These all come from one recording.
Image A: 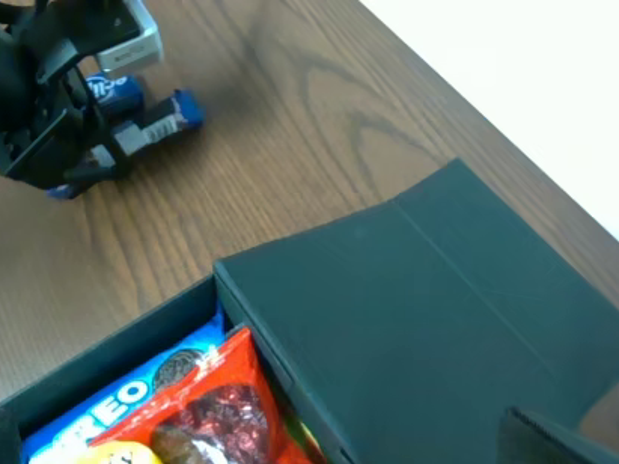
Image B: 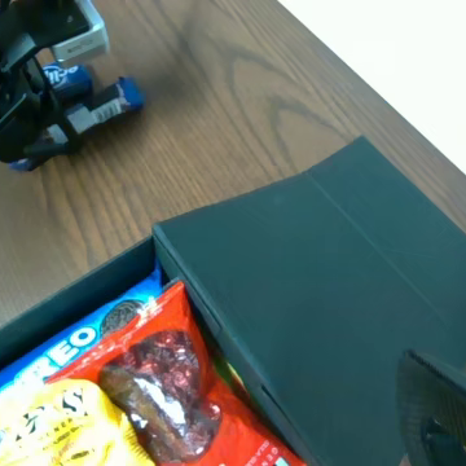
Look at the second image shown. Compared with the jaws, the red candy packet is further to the left in the image.
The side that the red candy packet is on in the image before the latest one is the left.
